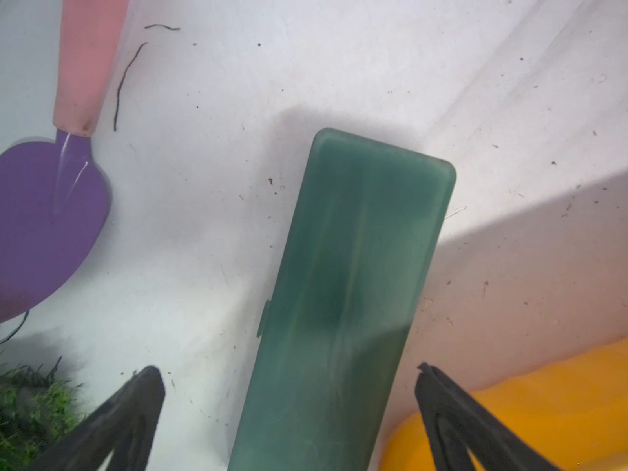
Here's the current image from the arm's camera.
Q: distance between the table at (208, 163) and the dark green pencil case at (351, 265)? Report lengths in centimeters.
9.5 cm
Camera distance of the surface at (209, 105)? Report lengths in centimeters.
14.3 cm
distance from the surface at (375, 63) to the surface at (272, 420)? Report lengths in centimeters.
18.2 cm
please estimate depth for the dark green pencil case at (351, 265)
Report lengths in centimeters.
12.7 cm
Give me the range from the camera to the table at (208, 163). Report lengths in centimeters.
14.6 cm
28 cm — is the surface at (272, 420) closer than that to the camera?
yes
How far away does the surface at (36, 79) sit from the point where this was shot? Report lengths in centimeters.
14.0 cm
